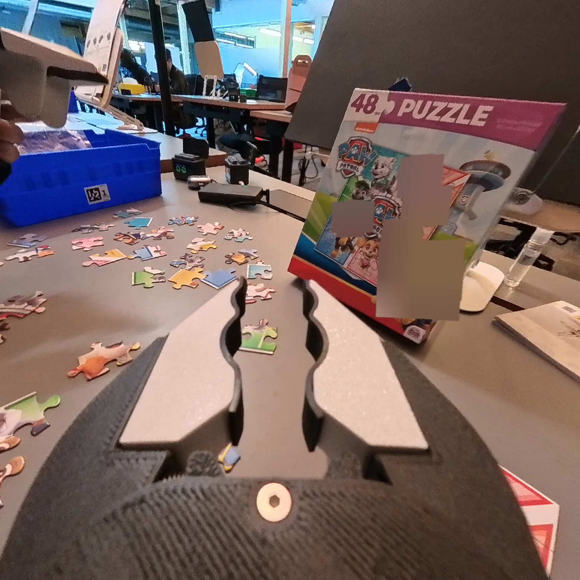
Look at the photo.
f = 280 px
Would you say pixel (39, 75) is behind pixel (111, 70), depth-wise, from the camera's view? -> No
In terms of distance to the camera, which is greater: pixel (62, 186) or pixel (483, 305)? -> pixel (62, 186)
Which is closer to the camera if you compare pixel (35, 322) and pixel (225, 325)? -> pixel (225, 325)
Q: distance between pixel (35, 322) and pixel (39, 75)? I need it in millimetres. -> 226
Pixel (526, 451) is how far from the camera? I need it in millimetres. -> 216
